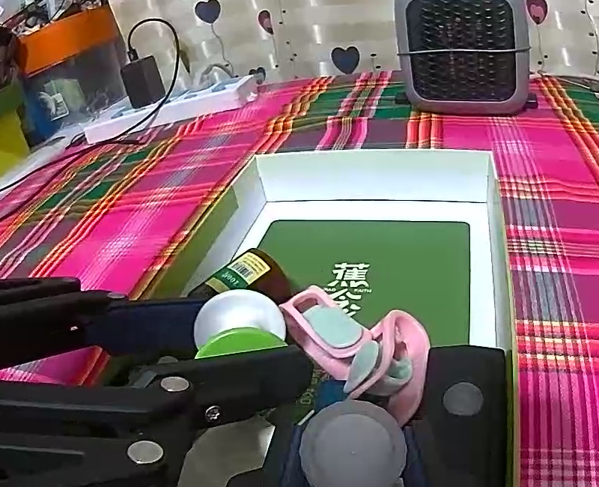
what is distance of the grey fan heater at (460, 42) to the camera
(in m)
Answer: Roughly 0.360 meters from the viewpoint.
Please report the distance between the lens and the charger at (142, 82). (in m)
Answer: Somewhere near 0.585 meters.
Can you see whether the surface at (86, 147) or the brown bottle at (246, 274) is farther from the camera?
Answer: The surface at (86, 147) is deeper.
i need the depth for the green floor at (425, 270)
(in m)
Answer: It's about 0.221 meters away.
